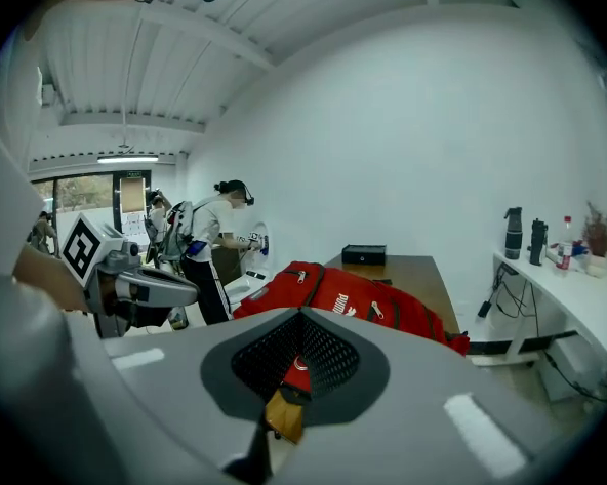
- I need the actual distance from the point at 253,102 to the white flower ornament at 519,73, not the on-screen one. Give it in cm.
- No white flower ornament visible.
- Range to the backpack at 373,306? Give it in cm.
- 32.8 cm.
